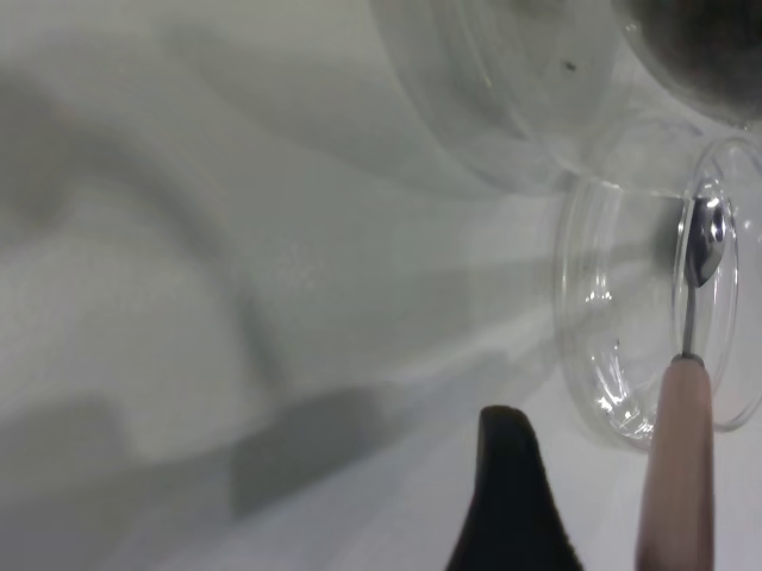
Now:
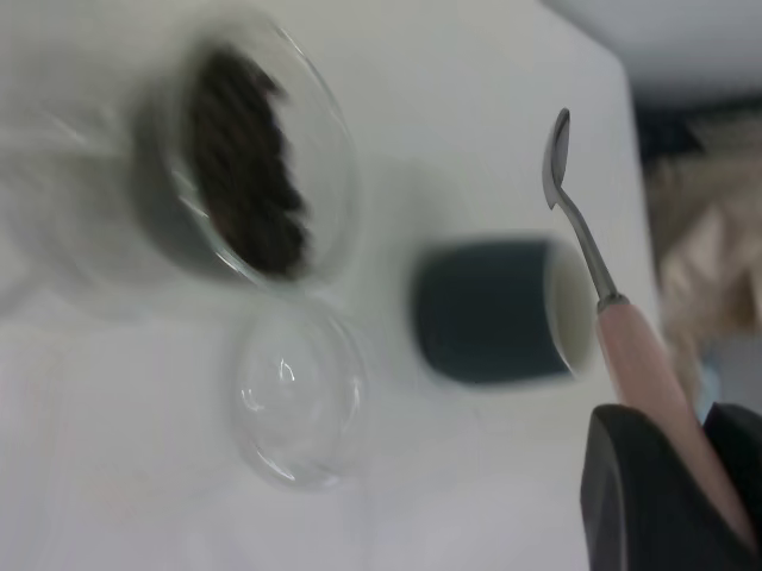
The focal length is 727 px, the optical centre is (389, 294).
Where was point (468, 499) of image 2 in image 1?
out of view
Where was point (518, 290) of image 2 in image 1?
out of view
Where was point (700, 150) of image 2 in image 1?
out of view
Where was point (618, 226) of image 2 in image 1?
out of view
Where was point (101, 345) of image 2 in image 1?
[458, 222]
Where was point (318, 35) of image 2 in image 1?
out of view
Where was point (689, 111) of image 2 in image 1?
out of view
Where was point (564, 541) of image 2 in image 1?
out of view
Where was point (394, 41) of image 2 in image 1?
out of view
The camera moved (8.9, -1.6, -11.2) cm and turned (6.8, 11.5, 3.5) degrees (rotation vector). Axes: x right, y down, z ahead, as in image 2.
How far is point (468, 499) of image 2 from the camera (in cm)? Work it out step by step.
Same point in image 1: out of view, so can't triangulate
Depth: about 47.0 cm
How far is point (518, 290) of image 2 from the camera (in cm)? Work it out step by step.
Same point in image 1: out of view, so can't triangulate
Depth: about 39.3 cm
